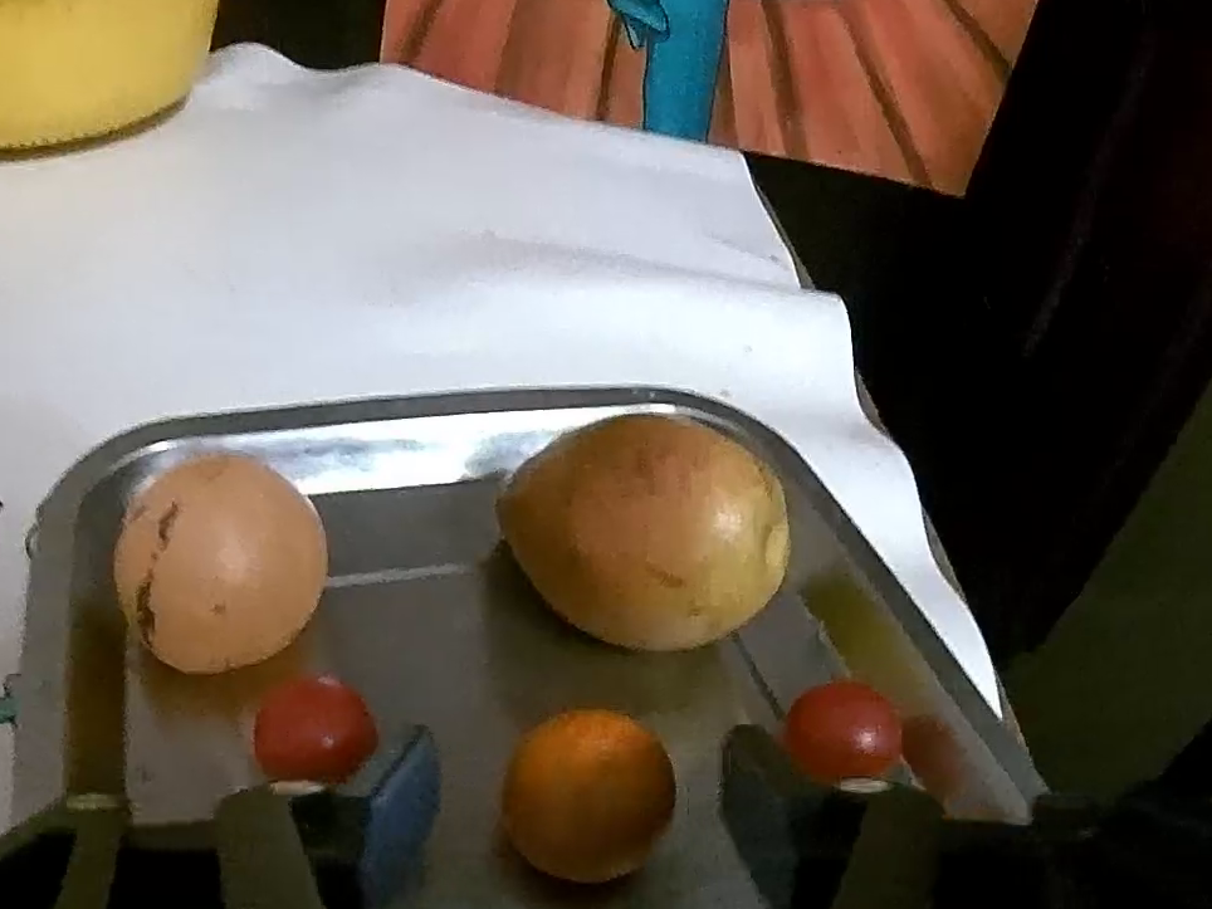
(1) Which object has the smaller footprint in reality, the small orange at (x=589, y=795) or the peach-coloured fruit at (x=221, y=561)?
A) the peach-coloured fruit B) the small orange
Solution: B)
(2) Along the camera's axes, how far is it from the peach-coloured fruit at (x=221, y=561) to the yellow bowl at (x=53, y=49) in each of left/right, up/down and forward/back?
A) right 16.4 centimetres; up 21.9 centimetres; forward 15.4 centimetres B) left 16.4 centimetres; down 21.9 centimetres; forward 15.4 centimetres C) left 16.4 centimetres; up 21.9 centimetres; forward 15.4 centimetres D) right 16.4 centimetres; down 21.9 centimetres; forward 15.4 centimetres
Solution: C)
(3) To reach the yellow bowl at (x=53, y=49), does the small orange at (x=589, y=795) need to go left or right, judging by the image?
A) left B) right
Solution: A)
